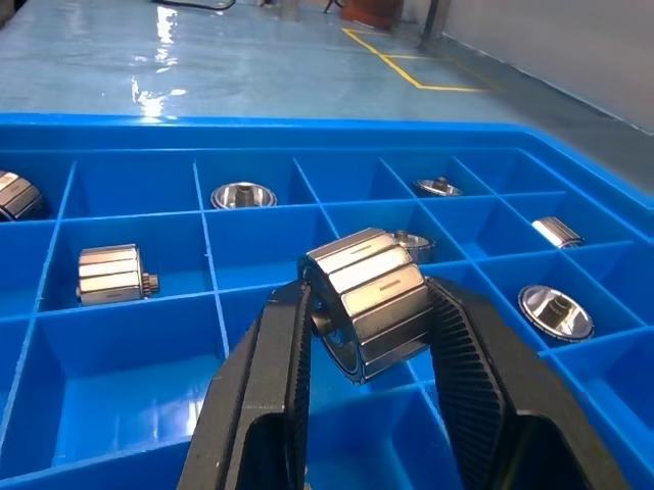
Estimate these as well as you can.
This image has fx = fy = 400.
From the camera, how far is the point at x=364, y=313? ~3.3 inches
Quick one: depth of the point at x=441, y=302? ~3.4 inches
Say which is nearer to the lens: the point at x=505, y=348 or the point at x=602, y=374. The point at x=505, y=348
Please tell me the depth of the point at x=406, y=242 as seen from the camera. ~7.7 inches
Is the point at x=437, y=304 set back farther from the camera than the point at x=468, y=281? No
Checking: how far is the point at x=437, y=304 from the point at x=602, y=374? ~5.2 inches
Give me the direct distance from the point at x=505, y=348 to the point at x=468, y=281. ~4.3 inches
